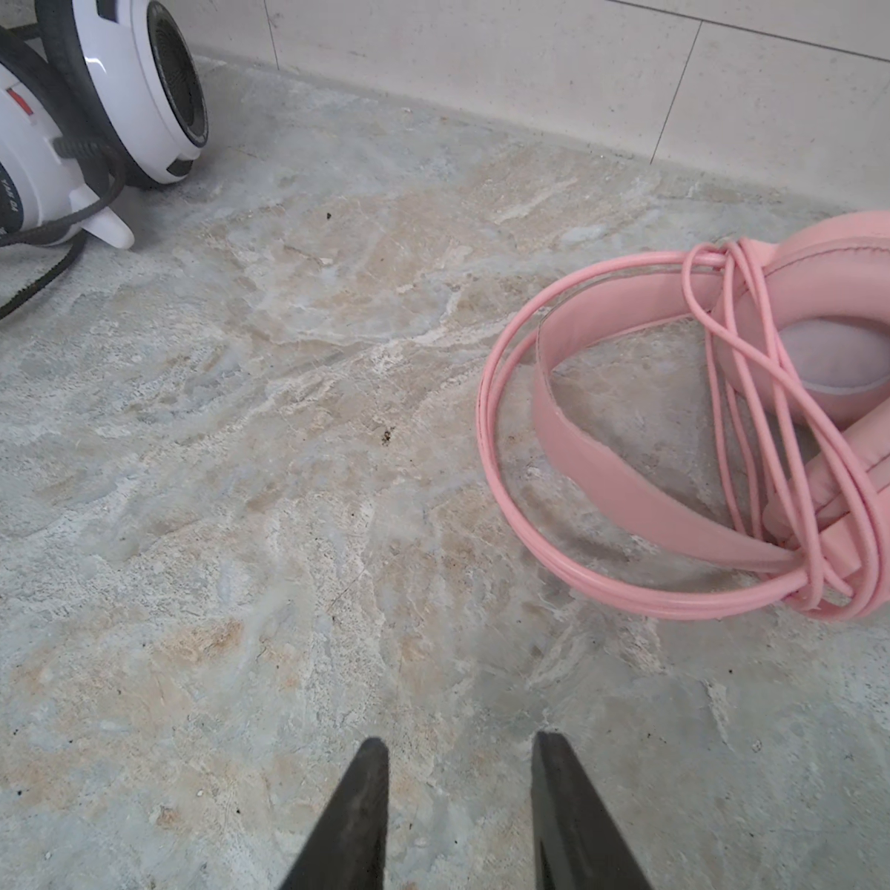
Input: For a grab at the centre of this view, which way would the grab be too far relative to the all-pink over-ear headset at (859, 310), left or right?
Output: left
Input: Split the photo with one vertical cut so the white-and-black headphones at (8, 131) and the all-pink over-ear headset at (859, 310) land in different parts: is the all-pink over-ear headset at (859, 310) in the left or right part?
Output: right
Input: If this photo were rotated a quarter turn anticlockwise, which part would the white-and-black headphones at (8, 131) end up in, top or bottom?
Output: bottom
